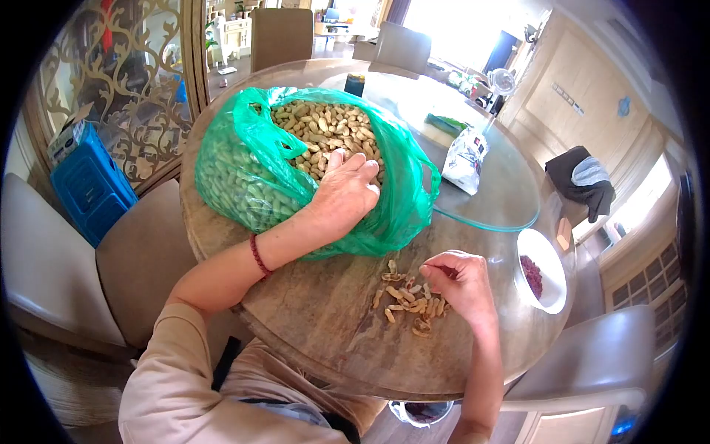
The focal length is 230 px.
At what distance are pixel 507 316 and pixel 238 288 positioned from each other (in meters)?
0.47

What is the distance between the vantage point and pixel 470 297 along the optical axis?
0.23 m

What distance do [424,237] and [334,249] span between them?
19.1 centimetres

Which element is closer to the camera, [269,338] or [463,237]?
[269,338]

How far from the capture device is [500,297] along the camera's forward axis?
36.8 centimetres

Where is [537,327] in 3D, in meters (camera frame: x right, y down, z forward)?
(0.417, 0.219, 0.333)

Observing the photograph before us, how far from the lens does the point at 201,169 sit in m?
0.30

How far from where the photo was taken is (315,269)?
1.098ft

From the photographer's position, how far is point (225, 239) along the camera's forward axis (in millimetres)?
328

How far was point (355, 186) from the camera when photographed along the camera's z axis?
26.1 cm

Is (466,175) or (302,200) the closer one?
(302,200)

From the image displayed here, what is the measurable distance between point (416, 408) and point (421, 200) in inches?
35.08

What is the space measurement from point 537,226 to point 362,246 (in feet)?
1.98

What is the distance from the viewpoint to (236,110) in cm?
25.8

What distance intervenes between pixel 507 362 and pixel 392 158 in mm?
425

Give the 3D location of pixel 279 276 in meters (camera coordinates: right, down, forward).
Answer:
(-0.100, 0.071, 0.317)

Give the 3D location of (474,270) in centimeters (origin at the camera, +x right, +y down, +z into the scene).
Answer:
(15.0, 5.1, 23.7)

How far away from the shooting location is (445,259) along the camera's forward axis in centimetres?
27.2

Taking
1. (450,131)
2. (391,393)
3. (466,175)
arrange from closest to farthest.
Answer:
(391,393), (466,175), (450,131)

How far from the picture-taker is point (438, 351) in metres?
0.29

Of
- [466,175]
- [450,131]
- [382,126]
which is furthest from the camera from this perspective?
[450,131]

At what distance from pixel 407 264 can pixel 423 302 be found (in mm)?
73

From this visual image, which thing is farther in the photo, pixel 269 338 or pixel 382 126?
pixel 382 126
